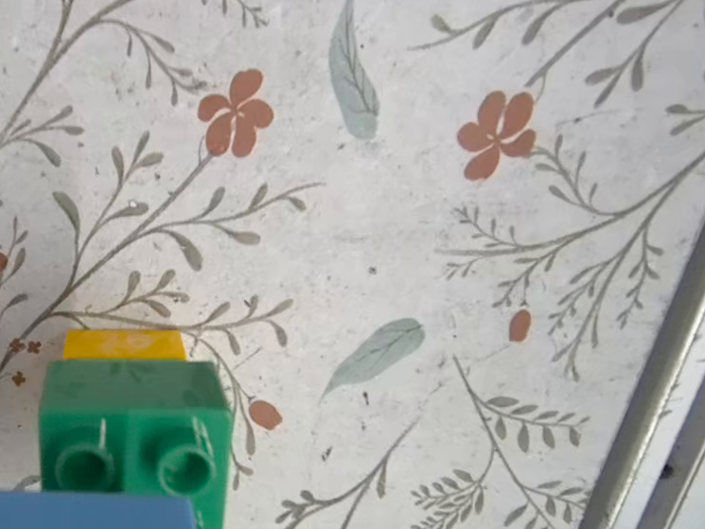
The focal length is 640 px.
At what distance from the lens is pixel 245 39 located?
0.509 ft

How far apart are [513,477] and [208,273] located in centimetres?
10.9

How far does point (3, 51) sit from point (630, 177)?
152 mm

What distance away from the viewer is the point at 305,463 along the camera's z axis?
0.626ft

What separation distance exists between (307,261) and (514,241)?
5.1 cm

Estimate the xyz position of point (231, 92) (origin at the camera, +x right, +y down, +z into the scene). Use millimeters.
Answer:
(-29, -38, 157)

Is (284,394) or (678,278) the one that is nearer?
(284,394)

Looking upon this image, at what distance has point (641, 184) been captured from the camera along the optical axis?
0.196m

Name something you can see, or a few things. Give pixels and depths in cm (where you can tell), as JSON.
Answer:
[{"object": "yellow brick", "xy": [123, 343]}, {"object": "dark-green brick", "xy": [137, 438], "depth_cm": 9.9}]

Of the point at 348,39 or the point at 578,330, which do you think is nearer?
the point at 348,39

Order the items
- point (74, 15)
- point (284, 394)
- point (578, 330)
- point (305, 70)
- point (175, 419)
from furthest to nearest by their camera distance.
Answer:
point (578, 330)
point (284, 394)
point (305, 70)
point (74, 15)
point (175, 419)

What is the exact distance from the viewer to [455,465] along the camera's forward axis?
0.206m

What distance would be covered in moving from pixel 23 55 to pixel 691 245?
0.170 m

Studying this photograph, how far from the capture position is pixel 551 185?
0.189 metres

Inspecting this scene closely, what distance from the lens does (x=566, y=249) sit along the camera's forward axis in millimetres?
195

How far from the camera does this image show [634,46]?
0.185m

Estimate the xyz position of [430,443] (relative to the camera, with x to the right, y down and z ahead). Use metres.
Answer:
(0.020, 0.049, 0.201)

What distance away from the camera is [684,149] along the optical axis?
19.6cm
